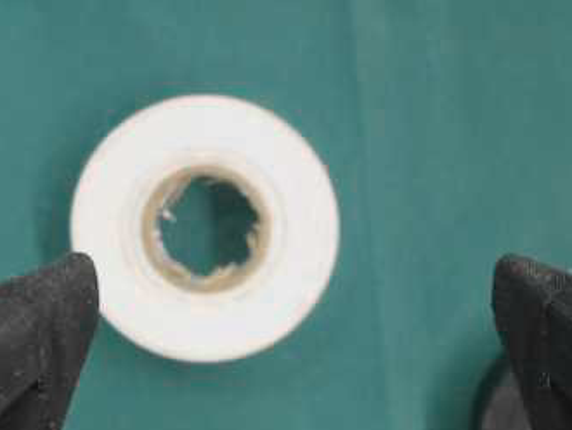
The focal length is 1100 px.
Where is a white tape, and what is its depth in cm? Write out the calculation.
Pixel: (226, 316)
Opposite edges: (154, 104), (260, 349)
Span in pixels = √((260 - 154)² + (349 - 104)²) = 267 px
Actual span ≈ 7.7 cm
Distance from the camera = focal length · actual span / span in pixels = 1100 · 7.7 / 267 = 31.7 cm
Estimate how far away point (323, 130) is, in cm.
33.4
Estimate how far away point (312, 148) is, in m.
0.335
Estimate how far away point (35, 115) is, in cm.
33.3
